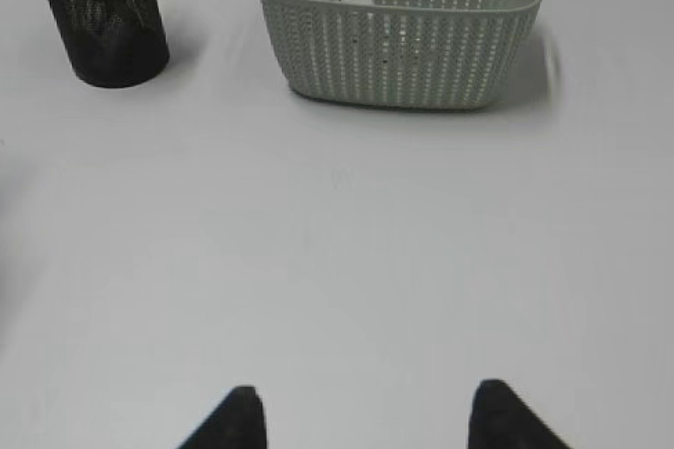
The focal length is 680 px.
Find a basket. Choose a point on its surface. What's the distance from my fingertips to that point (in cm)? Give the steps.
Where the fingertips would meet: at (372, 438), depth ≈ 12.1 cm
Basket: at (413, 49), depth ≈ 47.0 cm
Ahead = object depth - fingertip depth = 47.0 - 12.1 = 34.9 cm
Right of the fingertips ≈ 2.5 cm
Down from the fingertips ≈ -19.6 cm
Straight-line distance = √(ahead² + right² + down²) = √(34.9² + 2.5² + (-19.6)²) = 40.1 cm
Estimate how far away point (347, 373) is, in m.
0.375
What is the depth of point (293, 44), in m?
0.483
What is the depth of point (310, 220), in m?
0.446
